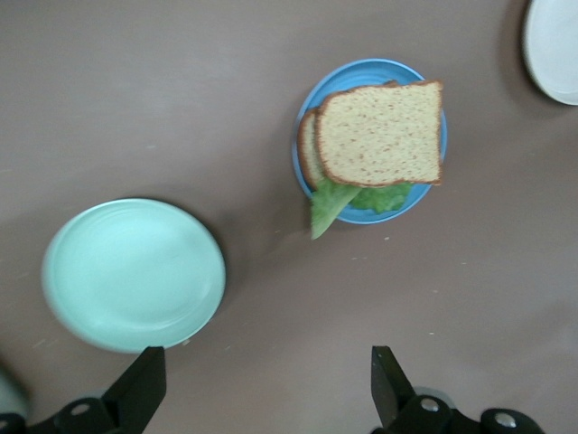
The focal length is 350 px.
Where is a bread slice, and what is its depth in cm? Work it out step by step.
Position in the image: (376, 131)
Edges: (315, 137), (440, 132)
Apparent size = sqrt((440 - 315)^2 + (137 - 132)^2) = 125 px
Actual size: about 14.3 cm
Distance from the camera = focal length * actual size / apparent size = 350 * 14.3 / 125 = 40.0 cm
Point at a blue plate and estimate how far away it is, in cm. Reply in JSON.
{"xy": [133, 270], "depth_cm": 43.3}
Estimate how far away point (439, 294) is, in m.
0.546
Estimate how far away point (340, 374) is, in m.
0.550
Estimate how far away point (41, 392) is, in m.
0.459
